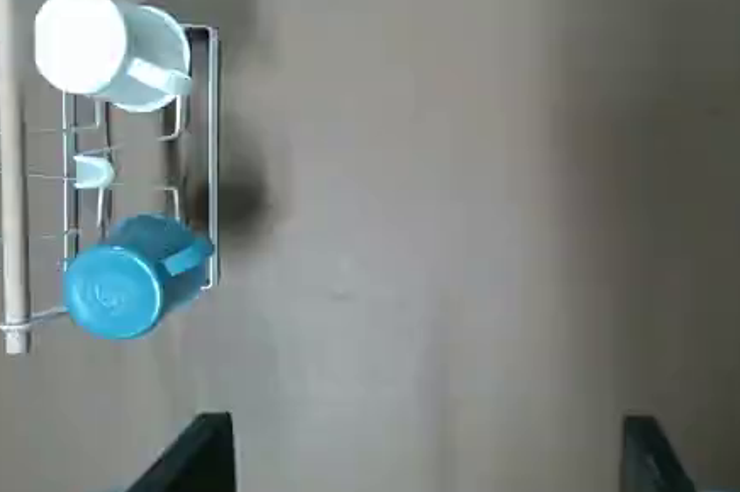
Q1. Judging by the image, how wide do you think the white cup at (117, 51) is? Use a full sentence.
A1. The estimated width of the white cup at (117, 51) is 62 millimeters.

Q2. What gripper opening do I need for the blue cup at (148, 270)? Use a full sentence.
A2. From the image, the width of the blue cup at (148, 270) is estimated at 61 millimeters.

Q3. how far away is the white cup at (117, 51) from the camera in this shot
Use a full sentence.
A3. The camera is separated from the white cup at (117, 51) by 409 millimeters.

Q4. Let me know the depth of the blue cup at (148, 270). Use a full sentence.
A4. The photo places the blue cup at (148, 270) at a depth of 422 millimeters.

